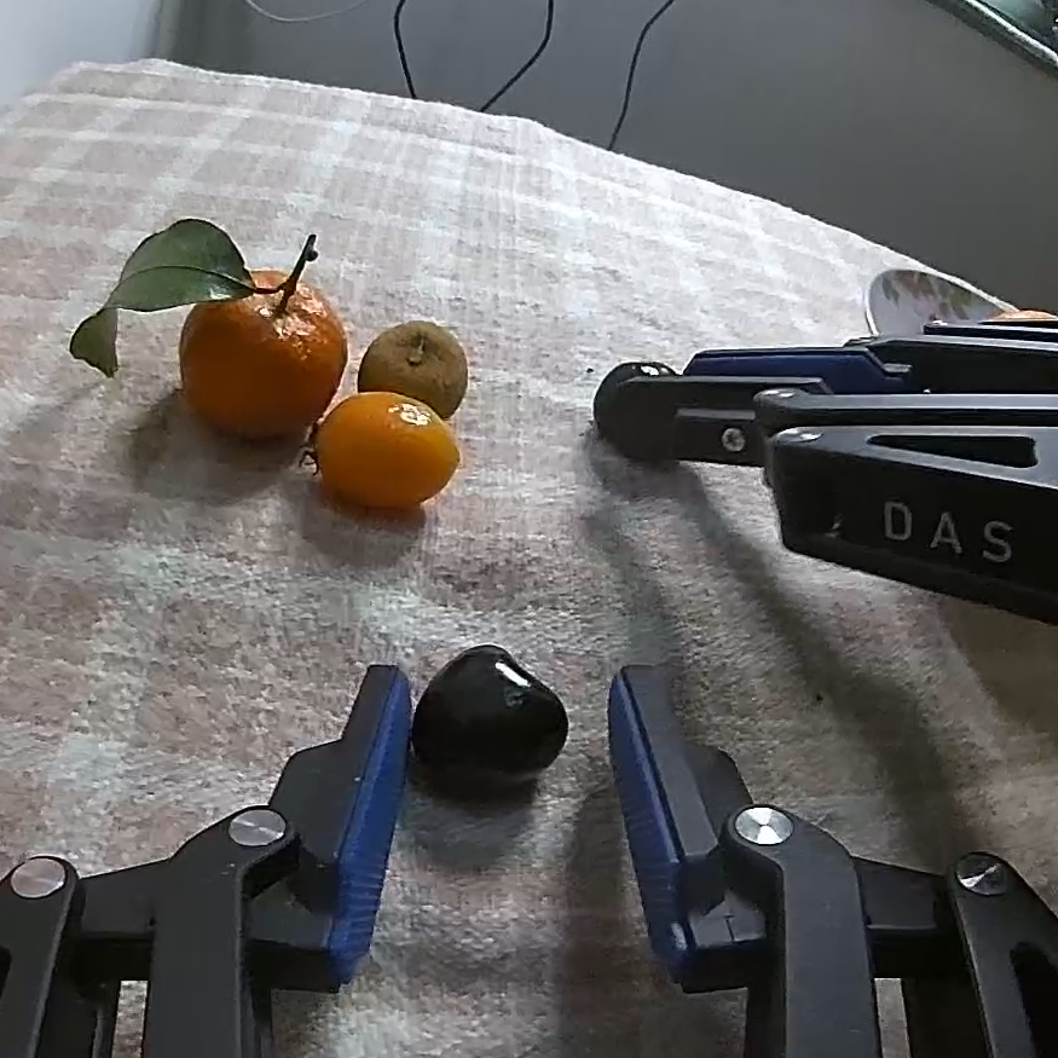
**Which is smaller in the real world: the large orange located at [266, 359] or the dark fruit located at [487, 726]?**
the dark fruit

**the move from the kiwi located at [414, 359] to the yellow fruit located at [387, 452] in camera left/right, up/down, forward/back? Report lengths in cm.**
0.3 centimeters left, 2.2 centimeters down, 1.7 centimeters back

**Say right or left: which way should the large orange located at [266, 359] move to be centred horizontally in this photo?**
right

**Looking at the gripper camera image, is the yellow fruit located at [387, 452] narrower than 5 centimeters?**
yes

